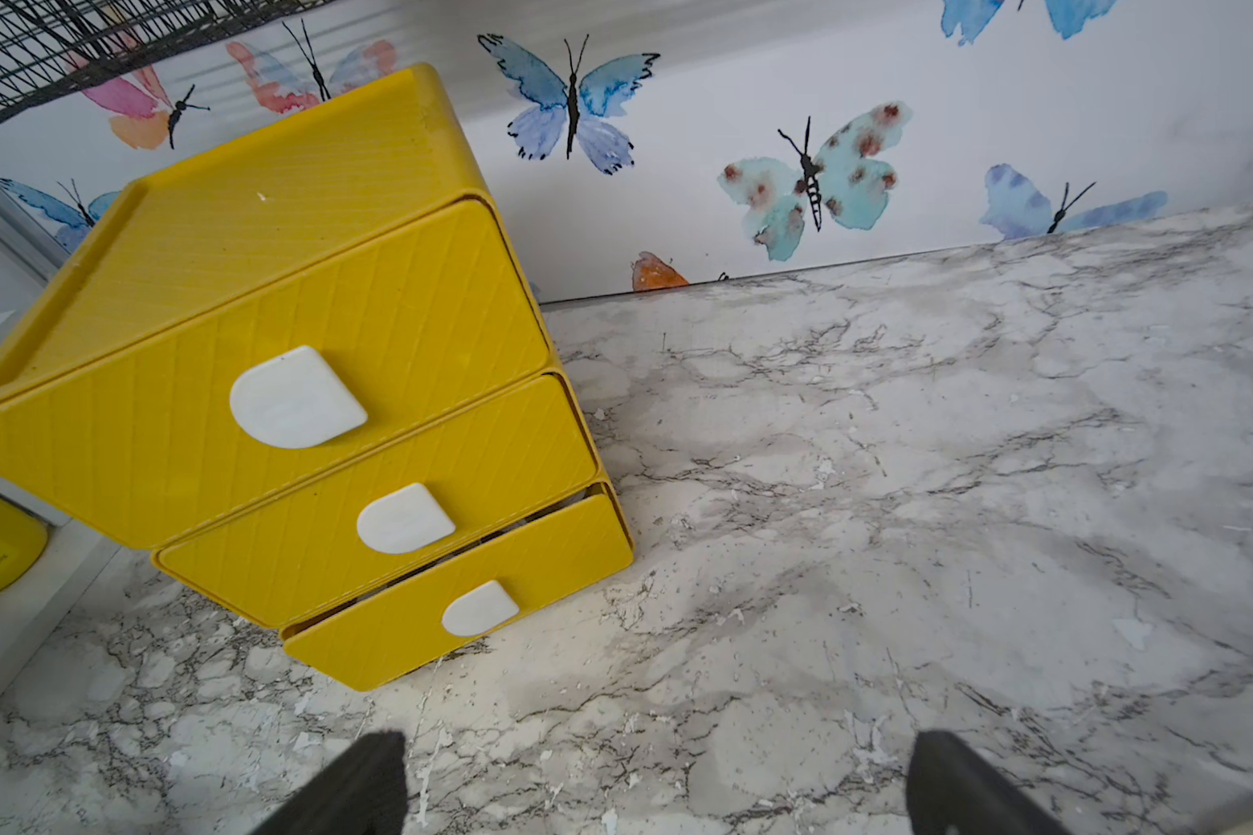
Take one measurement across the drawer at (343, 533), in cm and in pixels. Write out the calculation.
Physical size ≈ 18.2 cm
Edges: (209, 596), (582, 422)
Size in the image = √((582 - 209)² + (596 - 422)²) = 412 px
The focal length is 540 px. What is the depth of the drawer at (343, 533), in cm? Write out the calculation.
Depth = focal length × physical size / size in the image = 540 × 18.2 / 412 = 23.9 cm
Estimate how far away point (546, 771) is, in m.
0.279
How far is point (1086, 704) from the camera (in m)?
0.245
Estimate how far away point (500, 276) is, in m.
0.197
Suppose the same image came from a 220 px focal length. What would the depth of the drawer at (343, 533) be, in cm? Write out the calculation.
Depth = focal length × physical size / size in the image = 220 × 18.2 / 412 = 9.7 cm
